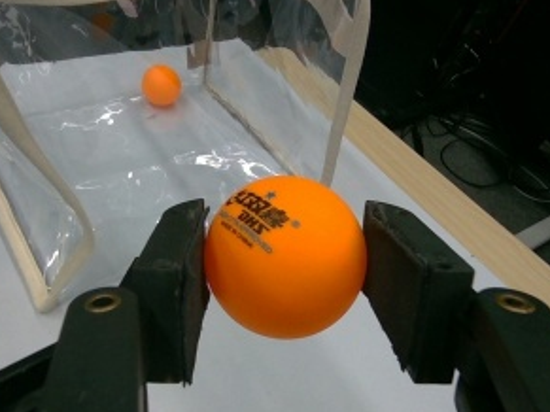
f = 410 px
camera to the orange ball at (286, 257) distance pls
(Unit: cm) 7.1 cm.
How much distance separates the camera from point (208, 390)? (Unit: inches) 9.8 in.
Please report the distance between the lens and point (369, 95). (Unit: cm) 159.2 cm.
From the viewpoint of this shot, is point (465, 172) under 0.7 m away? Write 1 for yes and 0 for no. 0
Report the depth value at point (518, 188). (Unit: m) 1.578 m.
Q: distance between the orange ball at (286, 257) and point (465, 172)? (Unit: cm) 167.0 cm.
